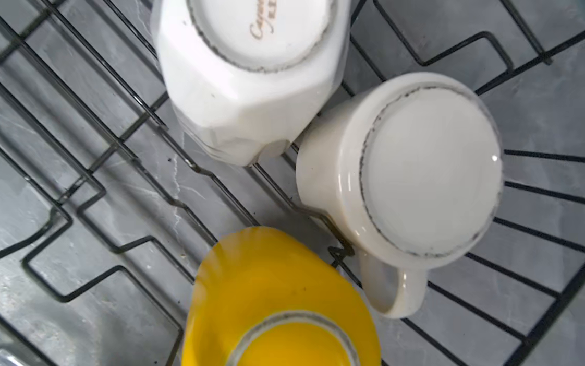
Is the upside-down yellow mug at column 267, row 278 in excess of 270 mm from the lens? no
how far away is the spot at column 257, row 284 from the upside-down yellow mug at column 267, row 278
Reply in plain English. I get 4 mm.
What's the range from the camera to the spot at column 0, row 160? Reply in plain English. It's about 214 mm away.
How far from the spot at column 272, row 342 is the spot at column 0, row 160? Reply in plain English. approx 212 mm
How much is the distance from the spot at column 186, row 354 to the spot at column 277, row 260? Reply in plain English. approx 47 mm
depth from camera for the spot at column 186, row 354
Reply in plain English. It's about 126 mm away.
How far away does the spot at column 449, row 15 sit from the point where this was shot? Reply in plain English. It's roughly 280 mm from the lens.
What's the z-distance of the spot at column 277, row 260 from the camera? Reply in plain English. Roughly 138 mm from the viewpoint.
